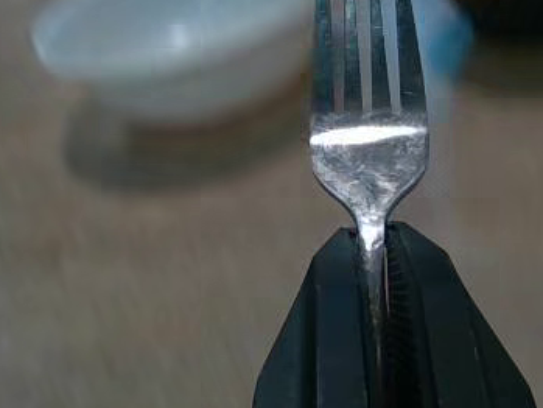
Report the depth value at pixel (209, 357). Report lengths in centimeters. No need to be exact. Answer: 17 cm
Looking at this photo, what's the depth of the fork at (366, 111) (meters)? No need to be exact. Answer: 0.13 m
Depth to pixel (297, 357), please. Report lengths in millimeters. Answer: 78 mm
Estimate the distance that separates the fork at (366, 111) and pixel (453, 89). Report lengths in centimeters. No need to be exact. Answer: 11 cm
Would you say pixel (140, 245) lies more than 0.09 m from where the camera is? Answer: yes
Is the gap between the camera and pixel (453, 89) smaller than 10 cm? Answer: no
